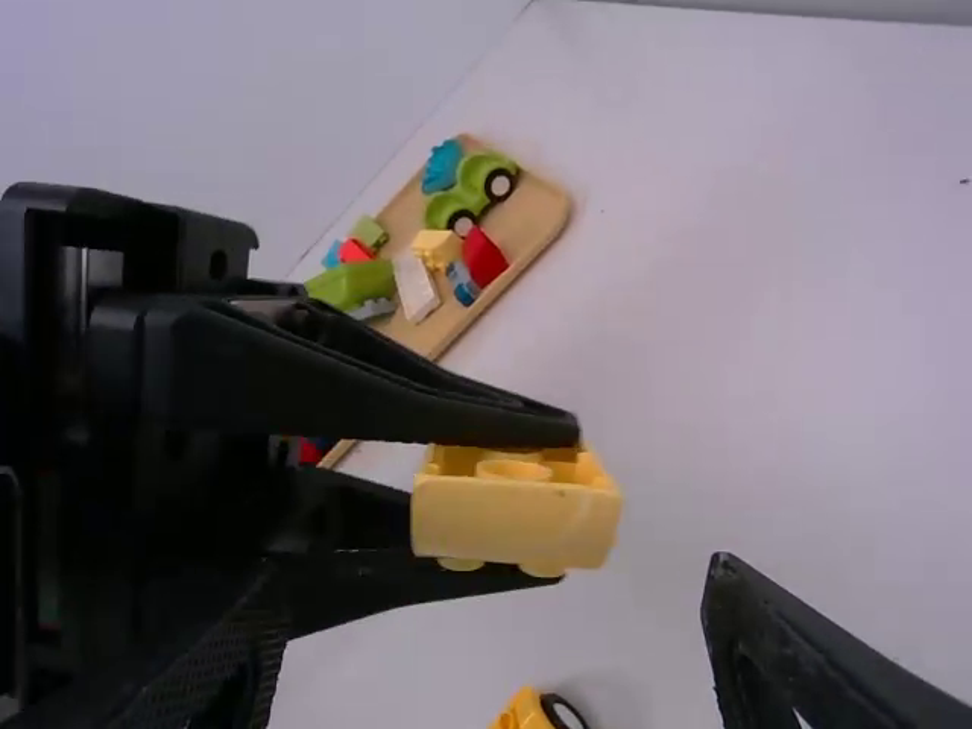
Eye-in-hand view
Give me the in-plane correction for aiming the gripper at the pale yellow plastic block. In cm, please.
right: 0.4 cm, then up: 0.7 cm
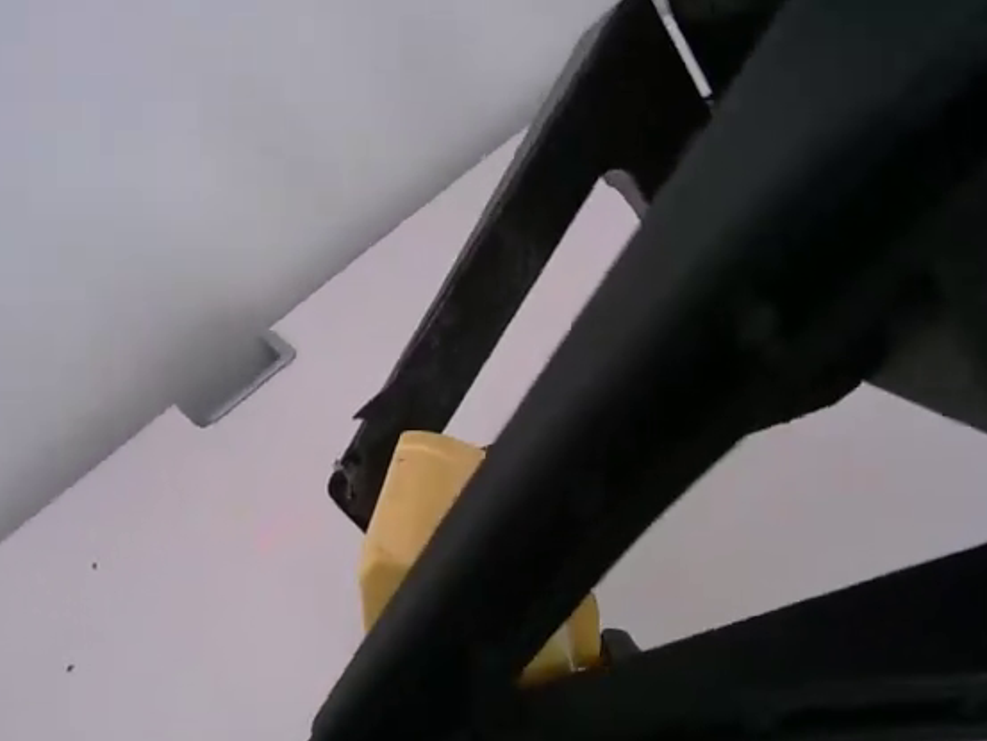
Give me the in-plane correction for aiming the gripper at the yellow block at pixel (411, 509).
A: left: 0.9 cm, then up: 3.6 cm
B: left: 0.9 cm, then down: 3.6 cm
A
